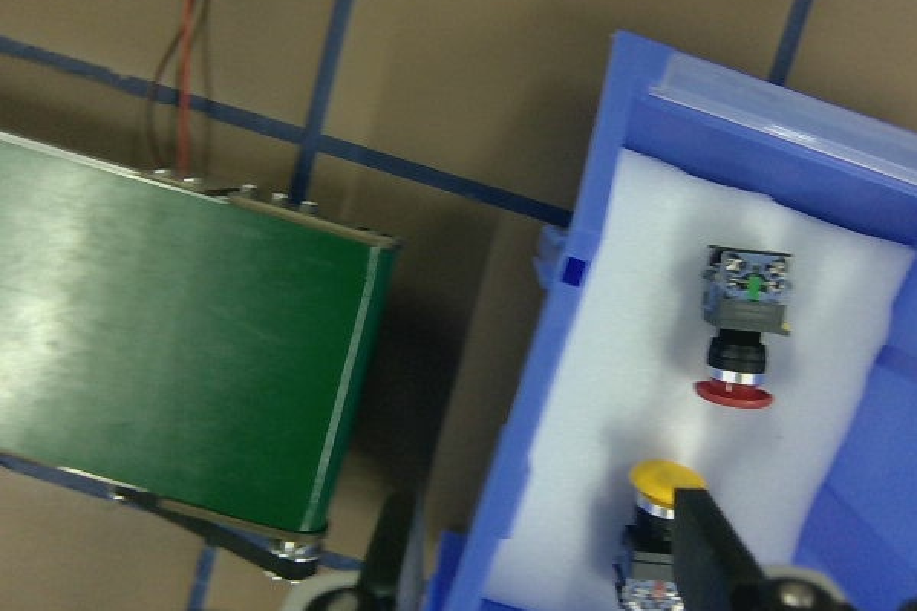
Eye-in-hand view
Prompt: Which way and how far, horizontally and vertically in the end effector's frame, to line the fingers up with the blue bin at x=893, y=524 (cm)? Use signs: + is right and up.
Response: 17.3, -7.8

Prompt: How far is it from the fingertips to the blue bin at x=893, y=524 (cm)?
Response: 25.0

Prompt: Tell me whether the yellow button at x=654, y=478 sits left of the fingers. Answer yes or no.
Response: No

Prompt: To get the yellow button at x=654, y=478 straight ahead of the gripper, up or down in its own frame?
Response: down

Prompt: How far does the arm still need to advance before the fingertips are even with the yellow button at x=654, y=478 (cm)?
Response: 20.0

